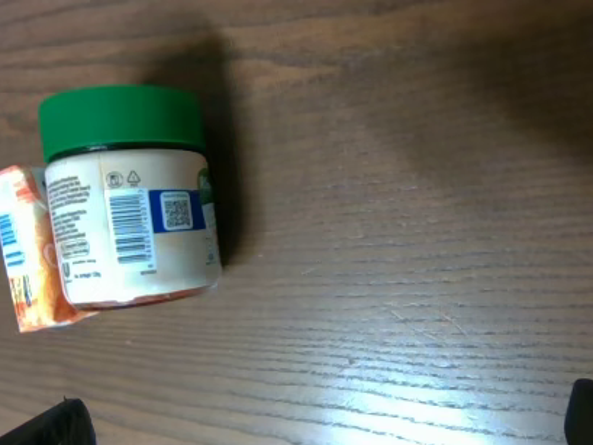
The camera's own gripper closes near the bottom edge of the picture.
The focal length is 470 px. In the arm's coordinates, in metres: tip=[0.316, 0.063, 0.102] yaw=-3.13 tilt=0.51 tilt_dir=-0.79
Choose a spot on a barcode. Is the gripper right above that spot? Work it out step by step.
Barcode: at (129, 210)
Where the gripper would land: (416, 323)
Offset right in the picture ≈ -0.098 m
Offset up in the picture ≈ 0.046 m
Picture right, in the arm's axes = (cos(yaw), sin(yaw)) = (cos(-3.13), sin(-3.13)) = (-1.000, -0.012)
Picture up, in the arm's axes = (-sin(yaw), cos(yaw)) = (0.012, -1.000)
Move = offset right * picture right + offset up * picture up = -0.098 * (-1.000, -0.012) + 0.046 * (0.012, -1.000) = (0.099, -0.045) m
Goal = tip + move = (0.316, 0.063) + (0.099, -0.045) = (0.415, 0.018) m
Distance to move = sqrt(0.099^2 + (-0.045)^2) = 0.109 m
Lined up (within 0.02 m)? 0.109 >= 0.02, so no
